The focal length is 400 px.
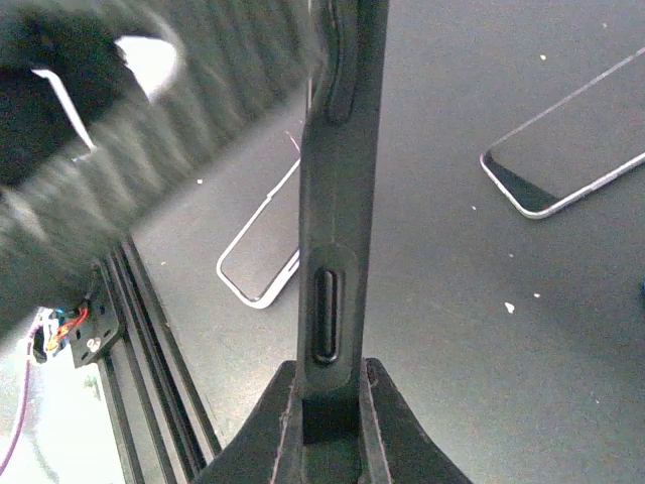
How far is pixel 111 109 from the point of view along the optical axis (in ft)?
0.433

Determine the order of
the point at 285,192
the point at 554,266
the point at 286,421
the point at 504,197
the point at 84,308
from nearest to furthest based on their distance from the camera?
1. the point at 286,421
2. the point at 554,266
3. the point at 504,197
4. the point at 285,192
5. the point at 84,308

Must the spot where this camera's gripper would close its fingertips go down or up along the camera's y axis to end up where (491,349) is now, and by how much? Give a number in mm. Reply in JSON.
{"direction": "down", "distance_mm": 34}

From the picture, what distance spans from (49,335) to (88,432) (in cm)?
15.9

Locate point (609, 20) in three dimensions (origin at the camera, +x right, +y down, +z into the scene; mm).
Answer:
(229, -176, 308)

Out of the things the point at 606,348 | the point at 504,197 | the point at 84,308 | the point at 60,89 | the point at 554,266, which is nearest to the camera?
the point at 60,89

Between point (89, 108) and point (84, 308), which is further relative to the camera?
point (84, 308)

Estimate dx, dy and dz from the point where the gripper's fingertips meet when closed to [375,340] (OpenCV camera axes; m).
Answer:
(0.039, 0.037, 0.191)

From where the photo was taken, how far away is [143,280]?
1.465ft

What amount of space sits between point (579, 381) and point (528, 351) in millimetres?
29

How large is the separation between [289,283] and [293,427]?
28.4cm

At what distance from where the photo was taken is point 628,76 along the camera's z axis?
0.273 meters

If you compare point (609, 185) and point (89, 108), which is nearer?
point (89, 108)

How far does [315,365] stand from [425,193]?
0.892 ft

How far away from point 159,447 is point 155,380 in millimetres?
60

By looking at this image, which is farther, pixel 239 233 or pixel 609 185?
pixel 239 233

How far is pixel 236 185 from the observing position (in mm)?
441

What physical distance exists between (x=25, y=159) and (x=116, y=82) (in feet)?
0.126

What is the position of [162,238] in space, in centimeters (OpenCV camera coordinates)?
(-18.4, -0.6, 46.4)

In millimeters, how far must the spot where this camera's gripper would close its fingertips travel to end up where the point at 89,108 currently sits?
119

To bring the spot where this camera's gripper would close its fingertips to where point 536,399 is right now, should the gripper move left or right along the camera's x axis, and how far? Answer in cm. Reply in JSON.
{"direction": "right", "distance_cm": 12.3}

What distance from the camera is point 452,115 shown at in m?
0.341

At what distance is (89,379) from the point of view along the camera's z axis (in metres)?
0.415

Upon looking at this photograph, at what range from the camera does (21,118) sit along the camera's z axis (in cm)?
12.4

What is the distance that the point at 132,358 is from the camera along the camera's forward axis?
40.1cm

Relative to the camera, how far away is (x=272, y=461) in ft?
0.179

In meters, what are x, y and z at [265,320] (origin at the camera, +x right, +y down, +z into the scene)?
(-0.046, 0.066, 0.341)
